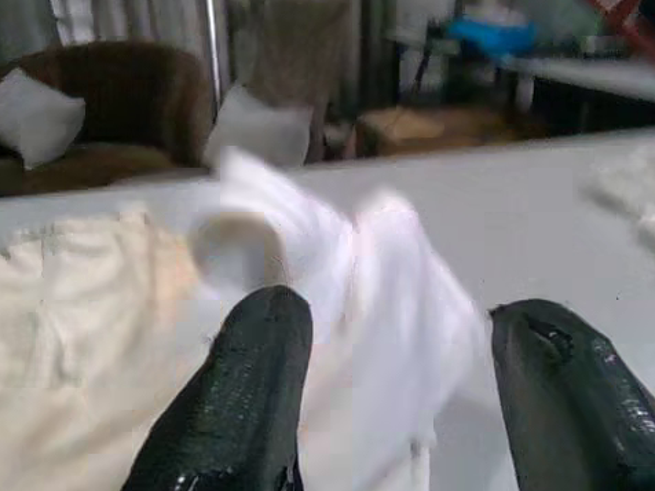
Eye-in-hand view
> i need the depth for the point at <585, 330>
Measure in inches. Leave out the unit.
3.1
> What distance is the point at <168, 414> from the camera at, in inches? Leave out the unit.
2.7
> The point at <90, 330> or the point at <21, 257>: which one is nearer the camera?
point at <90, 330>
